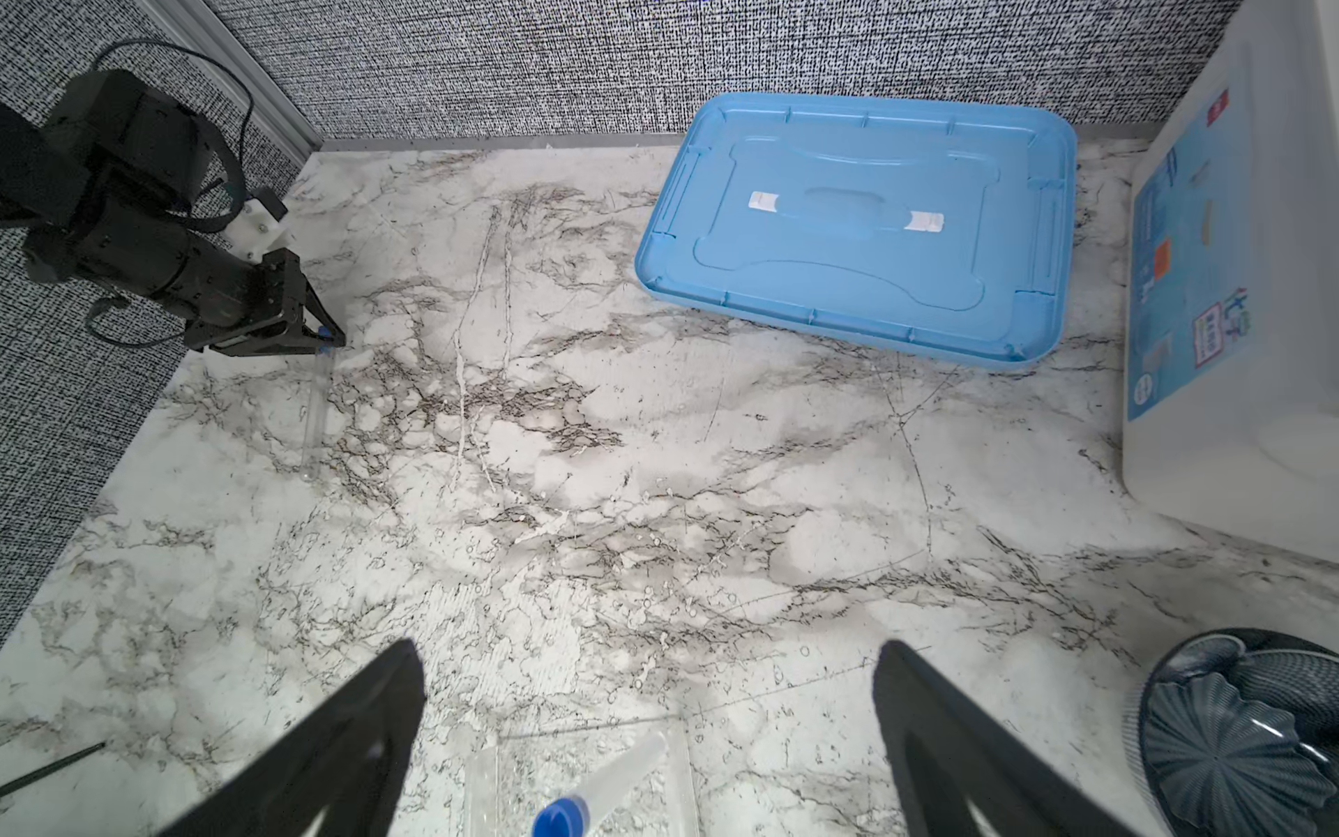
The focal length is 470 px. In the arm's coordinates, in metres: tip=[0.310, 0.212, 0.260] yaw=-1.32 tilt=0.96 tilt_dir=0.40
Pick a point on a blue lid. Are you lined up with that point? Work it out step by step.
Blue lid: at (876, 222)
Going straight down, the gripper lands at: (723, 661)
Error right in the picture: about 0.159 m
Error up in the picture: about 0.318 m
Picture right, in the arm's axes = (cos(yaw), sin(yaw)) = (cos(-1.32), sin(-1.32)) = (0.248, -0.969)
Picture up, in the arm's axes = (-sin(yaw), cos(yaw)) = (0.969, 0.248)
Move = error right * picture right + error up * picture up = 0.159 * (0.248, -0.969) + 0.318 * (0.969, 0.248) = (0.348, -0.075) m
Goal = tip + move = (0.310, 0.212) + (0.348, -0.075) = (0.658, 0.137) m
Length of the move = sqrt(0.348^2 + (-0.075)^2) = 0.356 m
Lined up (within 0.02 m)? 0.356 >= 0.02, so no
